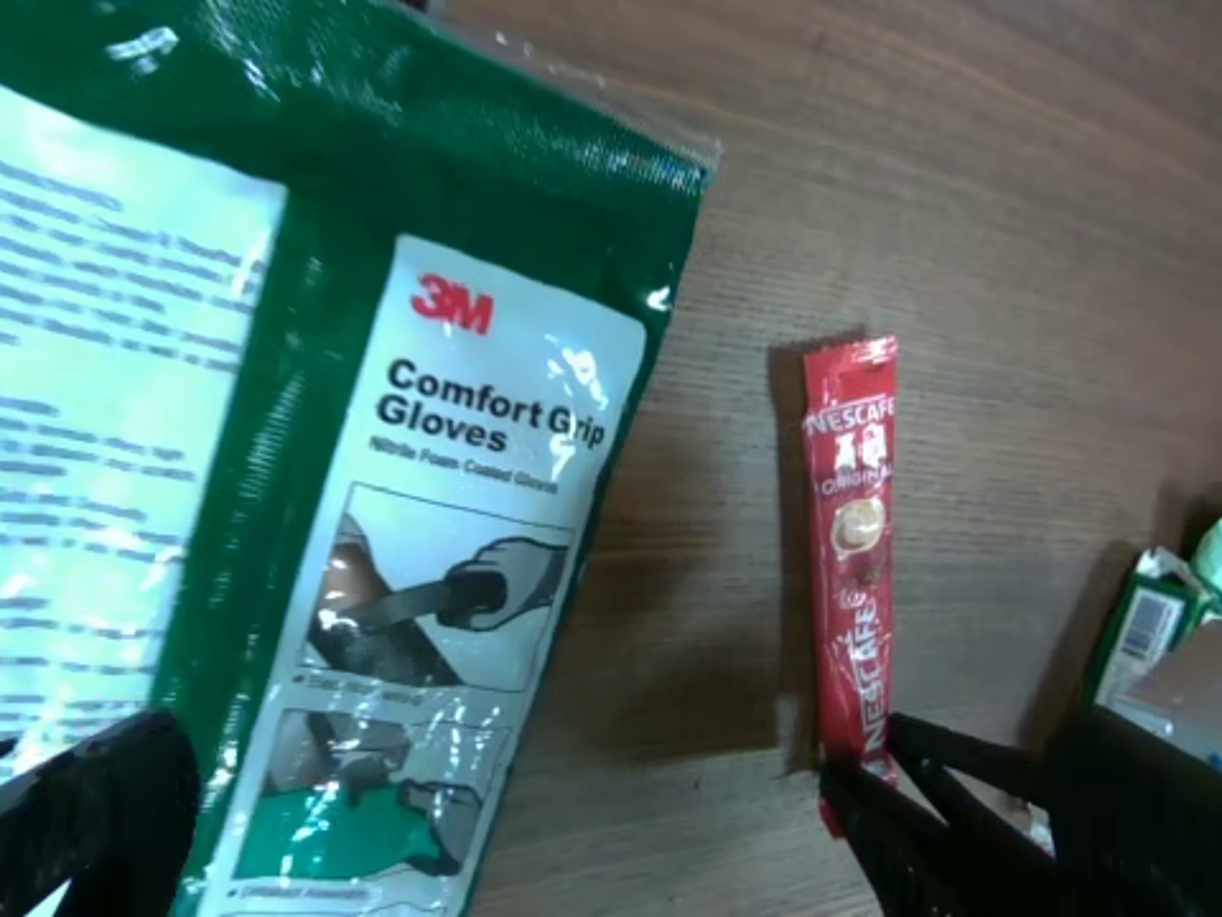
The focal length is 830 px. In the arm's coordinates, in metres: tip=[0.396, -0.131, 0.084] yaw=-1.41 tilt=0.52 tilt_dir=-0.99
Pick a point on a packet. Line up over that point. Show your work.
Packet: pixel (854, 368)
Where the gripper would land: (432, 541)
Offset right in the image ~ 0.118 m
Offset up in the image ~ 0.026 m
Image right, in the arm's axes = (cos(yaw), sin(yaw)) = (cos(-1.41), sin(-1.41)) = (0.160, -0.987)
Image up, in the arm's axes = (-sin(yaw), cos(yaw)) = (0.987, 0.160)
Move = offset right * image right + offset up * image up = 0.118 * (0.160, -0.987) + 0.026 * (0.987, 0.160) = (0.045, -0.112) m
New position = tip + move = (0.396, -0.131) + (0.045, -0.112) = (0.441, -0.243) m
Length of the move = sqrt(0.045**2 + (-0.112)**2) = 0.121 m
Lined up already (within 0.02 m)? 0.121 >= 0.02, so no
